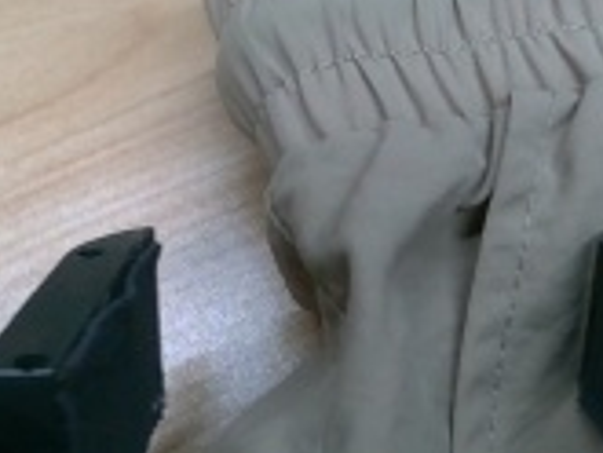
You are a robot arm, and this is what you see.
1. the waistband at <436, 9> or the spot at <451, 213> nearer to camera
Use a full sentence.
Measured from the camera, the closer of the waistband at <436, 9> and the spot at <451, 213> is the spot at <451, 213>.
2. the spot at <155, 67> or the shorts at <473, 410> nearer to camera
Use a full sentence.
Measured from the camera, the closer of the spot at <155, 67> and the shorts at <473, 410> is the shorts at <473, 410>.
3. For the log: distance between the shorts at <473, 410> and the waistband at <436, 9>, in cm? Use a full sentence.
In the real scene, the shorts at <473, 410> and the waistband at <436, 9> are separated by 7.1 centimeters, point to point.
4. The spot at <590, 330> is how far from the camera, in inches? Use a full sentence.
Seen from the camera, the spot at <590, 330> lies at a depth of 3.7 inches.
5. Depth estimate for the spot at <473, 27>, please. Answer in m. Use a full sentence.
Looking through the camera, the spot at <473, 27> is about 0.133 meters away.
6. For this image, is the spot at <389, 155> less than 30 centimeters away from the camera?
Yes
